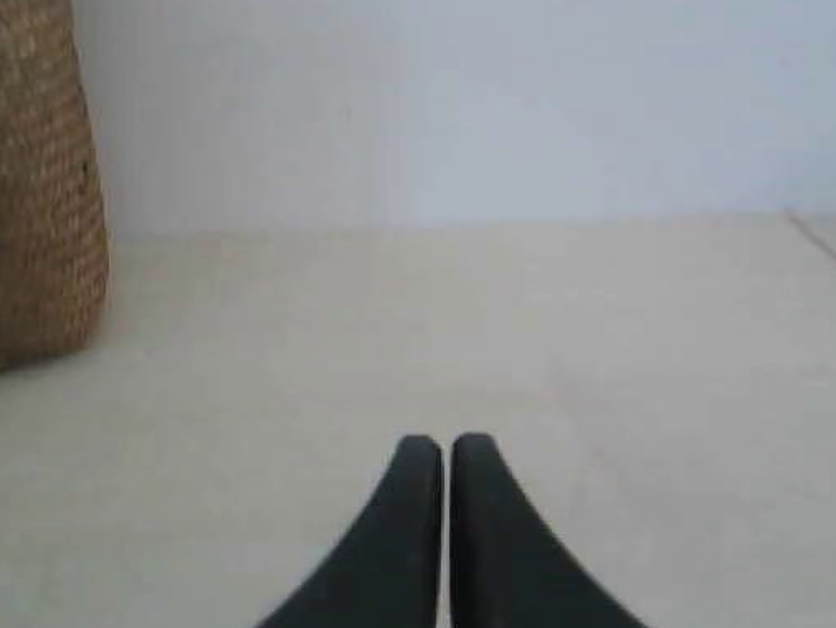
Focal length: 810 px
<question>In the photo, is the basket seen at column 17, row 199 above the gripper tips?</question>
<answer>yep</answer>
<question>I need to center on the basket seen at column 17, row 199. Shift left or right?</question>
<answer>left</answer>
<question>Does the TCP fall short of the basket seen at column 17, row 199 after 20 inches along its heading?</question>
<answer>nope</answer>
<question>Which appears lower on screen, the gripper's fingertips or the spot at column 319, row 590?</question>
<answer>the spot at column 319, row 590</answer>
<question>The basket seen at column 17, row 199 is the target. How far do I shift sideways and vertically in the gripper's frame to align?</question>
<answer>9.5 inches left and 2.0 inches down</answer>
